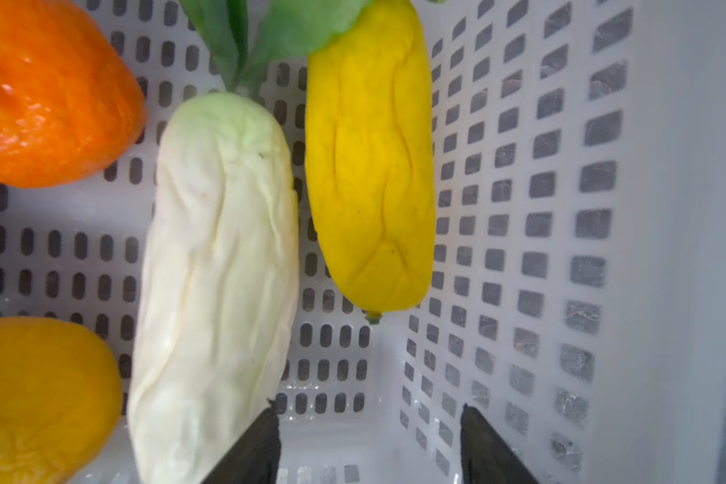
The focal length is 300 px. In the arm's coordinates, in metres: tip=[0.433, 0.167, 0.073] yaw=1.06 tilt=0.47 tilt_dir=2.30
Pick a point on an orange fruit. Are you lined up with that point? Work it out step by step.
Orange fruit: pixel (42, 98)
Where the gripper would land: (347, 356)
Gap right in the picture ≈ -0.104 m
Gap up in the picture ≈ 0.098 m
Picture right, in the arm's axes = (cos(yaw), sin(yaw)) = (cos(1.06), sin(1.06)) = (0.489, 0.872)
Picture up, in the arm's axes = (-sin(yaw), cos(yaw)) = (-0.872, 0.489)
Move = gap right * picture right + gap up * picture up = -0.104 * (0.489, 0.872) + 0.098 * (-0.872, 0.489) = (-0.136, -0.043) m
Target = tip + move = (0.433, 0.167) + (-0.136, -0.043) = (0.297, 0.124) m
Length of the move = sqrt((-0.136)^2 + (-0.043)^2) = 0.143 m
Lined up (within 0.02 m)? 0.143 >= 0.02, so no
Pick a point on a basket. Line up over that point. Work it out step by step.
Basket: pixel (599, 104)
Where the gripper would land: (347, 356)
Gap right in the picture ≈ 0.054 m
Gap up in the picture ≈ 0.085 m
Picture right, in the arm's axes = (cos(yaw), sin(yaw)) = (cos(1.06), sin(1.06)) = (0.489, 0.872)
Picture up, in the arm's axes = (-sin(yaw), cos(yaw)) = (-0.872, 0.489)
Move = gap right * picture right + gap up * picture up = 0.054 * (0.489, 0.872) + 0.085 * (-0.872, 0.489) = (-0.048, 0.089) m
Target = tip + move = (0.433, 0.167) + (-0.048, 0.089) = (0.385, 0.256) m
Length of the move = sqrt((-0.048)^2 + 0.089^2) = 0.101 m
Lined up to begin with (within 0.02 m)? 0.101 >= 0.02, so no
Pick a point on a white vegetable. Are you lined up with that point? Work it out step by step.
White vegetable: pixel (219, 282)
Where the gripper would land: (347, 356)
Gap right in the picture ≈ -0.046 m
Gap up in the picture ≈ 0.042 m
Picture right, in the arm's axes = (cos(yaw), sin(yaw)) = (cos(1.06), sin(1.06)) = (0.489, 0.872)
Picture up, in the arm's axes = (-sin(yaw), cos(yaw)) = (-0.872, 0.489)
Move = gap right * picture right + gap up * picture up = -0.046 * (0.489, 0.872) + 0.042 * (-0.872, 0.489) = (-0.059, -0.020) m
Target = tip + move = (0.433, 0.167) + (-0.059, -0.020) = (0.374, 0.147) m
Length of the move = sqrt((-0.059)^2 + (-0.020)^2) = 0.062 m
Lined up (within 0.02 m)? 0.062 >= 0.02, so no
